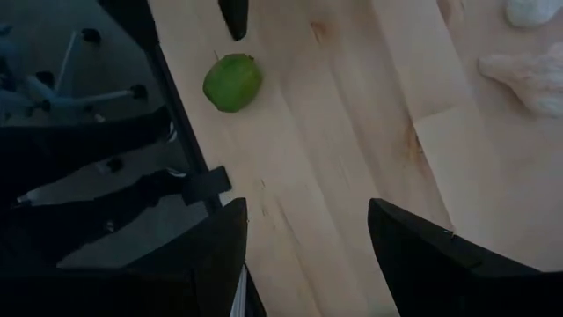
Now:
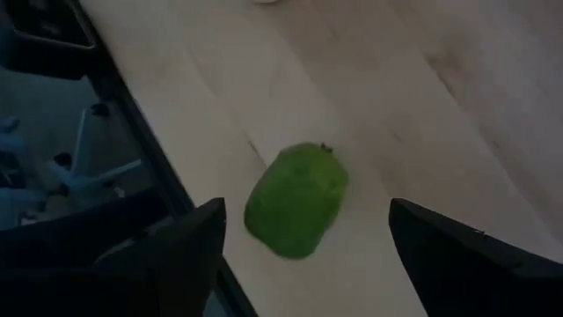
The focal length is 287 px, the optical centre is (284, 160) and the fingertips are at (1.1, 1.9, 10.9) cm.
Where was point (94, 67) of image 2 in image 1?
out of view
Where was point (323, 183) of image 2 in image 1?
[245, 71]
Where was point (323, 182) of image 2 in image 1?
[245, 71]
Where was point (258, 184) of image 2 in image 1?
[212, 68]
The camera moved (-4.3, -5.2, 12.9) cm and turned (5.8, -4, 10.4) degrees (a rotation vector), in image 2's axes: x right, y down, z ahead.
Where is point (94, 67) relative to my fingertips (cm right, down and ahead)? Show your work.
Same point in image 1: out of view, so can't triangulate
Depth ≈ 18.6 cm
Right of the camera ≈ -12.5 cm
Down from the camera ≈ -6.1 cm
From the fingertips = (right, down, depth) − fingertips = (-12.5, -6.1, 18.6) − (1.1, 1.9, 10.9) = (-13.6, -8.0, 7.7) cm
Between the fingers? no
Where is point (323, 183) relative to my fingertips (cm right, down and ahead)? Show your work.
Same point in image 1: (245, 71)
Lens distortion: small
Without the rotation = (245, 71) rotated by (-5.8, 4, -10.4) degrees = (254, 109)
Shift in y = 109 − 183 = -74 px
Pixels from centre = 109 − 160 = -51 px
Depth = (focal length × move down − pixels from centre × move ahead) / shift = (287 × (-5.2) − (-51) × 12.9) / (-74) = (-1492.4 − (-657.9)) / (-74) = -834.5 / (-74) = 11.3 cm
Right of the camera = (x − centre x) × depth / focal length = (323 − 284) × 11.3 / 287 = 1.5 cm
Down from the camera = (y − centre y) × depth / focal length = (183 − 160) × 11.3 / 287 = 0.9 cm
From the fingertips = (right, down, depth) − fingertips = (1.5, 0.9, 11.3) − (1.1, 1.9, 10.9) = (0.4, -1.0, 0.4) cm
Between the fingers? maybe
